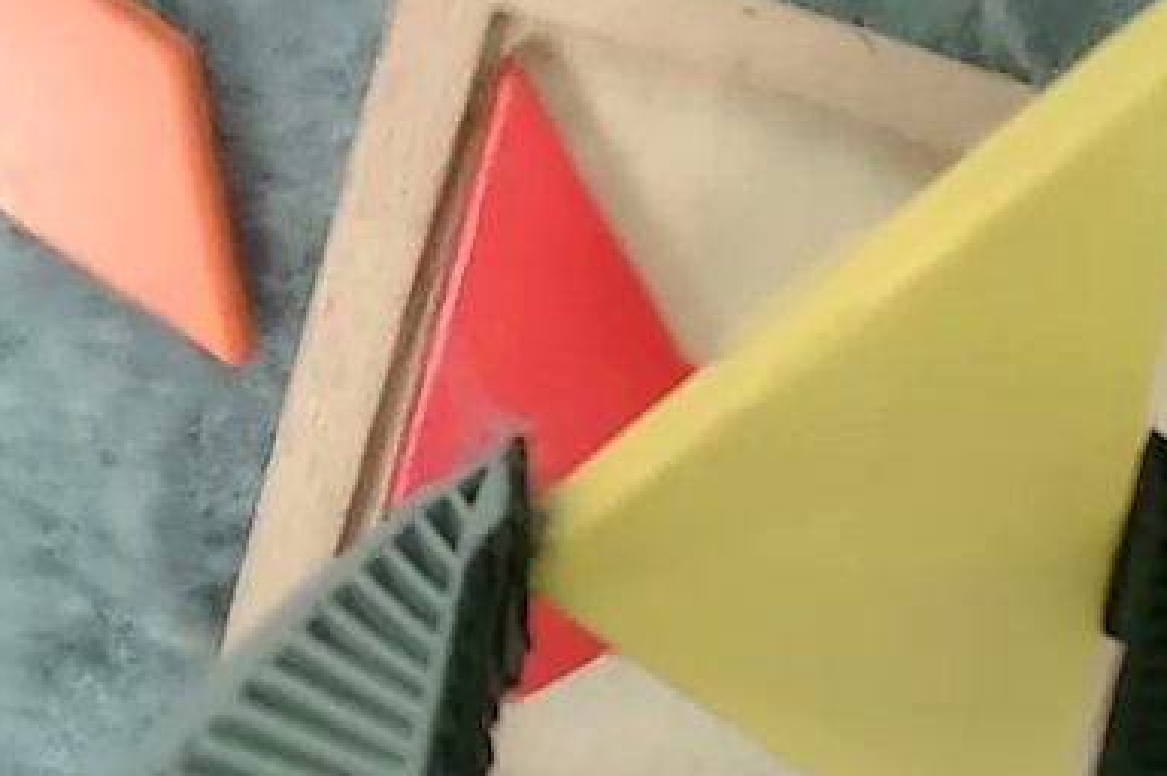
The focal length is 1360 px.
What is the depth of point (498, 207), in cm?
15.4
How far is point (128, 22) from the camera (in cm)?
14.1
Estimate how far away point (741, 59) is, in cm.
15.3
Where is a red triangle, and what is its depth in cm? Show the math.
Location: (544, 350)
Edge pixels: (442, 280), (671, 340)
Size in the image = sqrt((671 - 442)^2 + (340 - 280)^2) = 237 px
Actual size ≈ 2.7 cm
Depth = focal length * actual size / size in the image = 1360 * 2.7 / 237 = 15.5 cm
